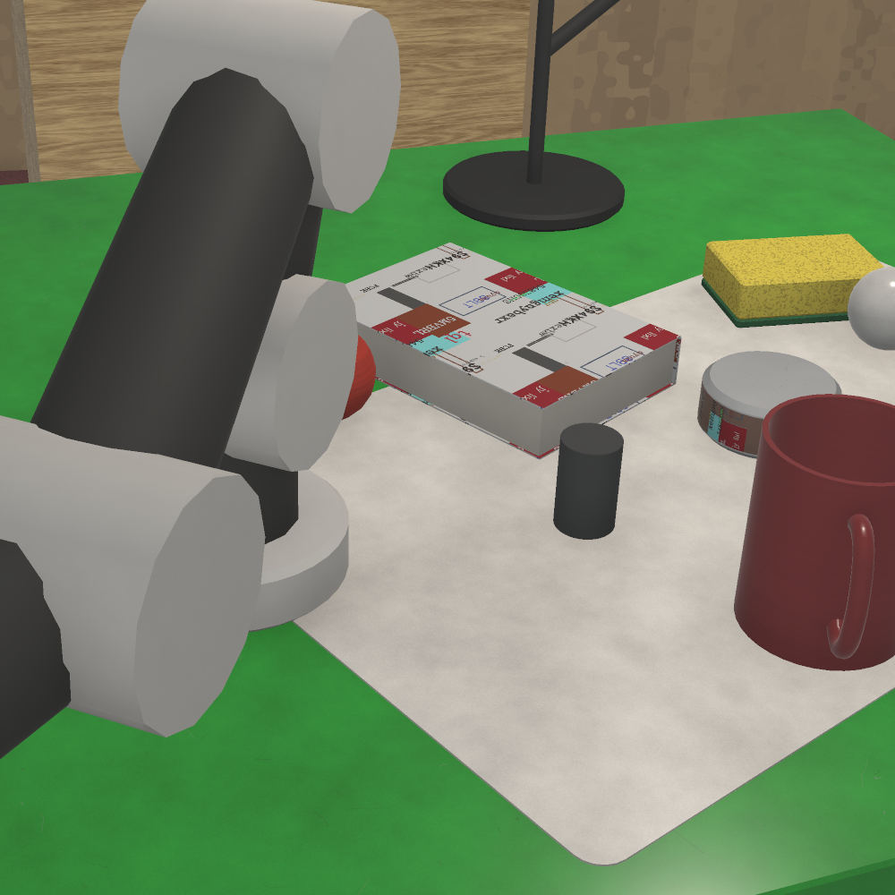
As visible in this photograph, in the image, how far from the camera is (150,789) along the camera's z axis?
705mm

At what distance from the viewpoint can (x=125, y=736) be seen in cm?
73.5

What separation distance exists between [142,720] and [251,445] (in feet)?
0.761

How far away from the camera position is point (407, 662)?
787 mm

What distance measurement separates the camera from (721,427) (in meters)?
0.968

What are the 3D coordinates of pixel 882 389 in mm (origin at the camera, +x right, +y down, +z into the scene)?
(285, -38, 1051)

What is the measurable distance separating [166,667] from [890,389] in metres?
0.646

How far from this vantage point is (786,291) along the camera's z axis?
111.3cm

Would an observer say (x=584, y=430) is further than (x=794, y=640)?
Yes

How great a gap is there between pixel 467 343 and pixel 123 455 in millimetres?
472

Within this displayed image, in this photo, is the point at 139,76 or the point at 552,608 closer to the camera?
the point at 139,76

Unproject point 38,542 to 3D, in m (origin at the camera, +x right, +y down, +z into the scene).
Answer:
(-0.136, 0.032, 0.532)

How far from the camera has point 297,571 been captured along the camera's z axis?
2.607ft

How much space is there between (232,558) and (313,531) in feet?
0.799

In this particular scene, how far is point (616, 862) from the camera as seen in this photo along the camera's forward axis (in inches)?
26.63

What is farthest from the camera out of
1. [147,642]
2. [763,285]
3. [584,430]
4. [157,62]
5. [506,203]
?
[506,203]

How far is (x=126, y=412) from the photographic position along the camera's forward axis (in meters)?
0.581
